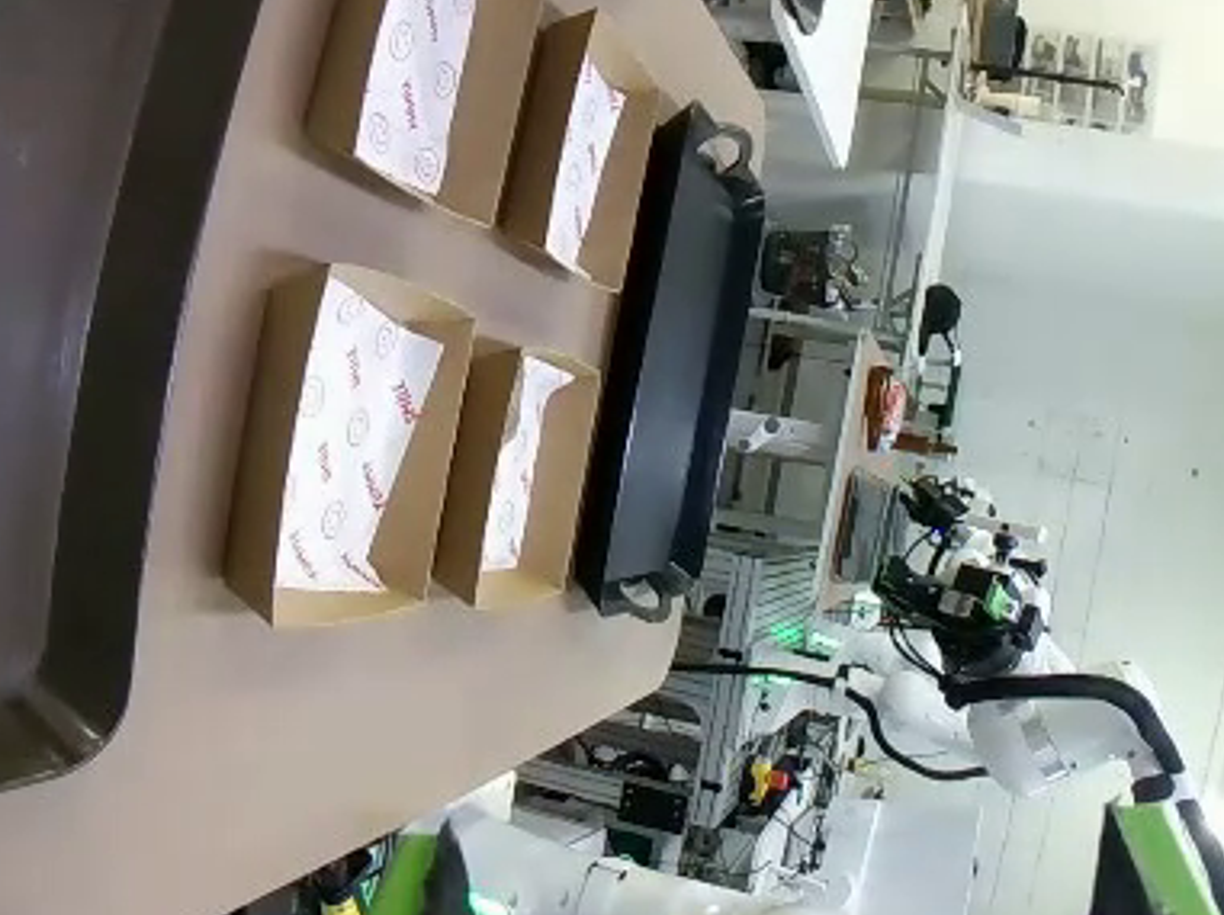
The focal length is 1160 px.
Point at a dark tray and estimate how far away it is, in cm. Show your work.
Pixel: (624, 505)
Edge pixels: (629, 613), (715, 126)
Size in pixels = √((715 - 629)² + (613 - 126)²) = 495 px
Physical size ≈ 40.6 cm
Distance = focal length × physical size / size in pixels = 1160 × 40.6 / 495 = 95.1 cm
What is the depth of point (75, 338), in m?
0.325
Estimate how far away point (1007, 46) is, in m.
4.541
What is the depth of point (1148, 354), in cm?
475.0
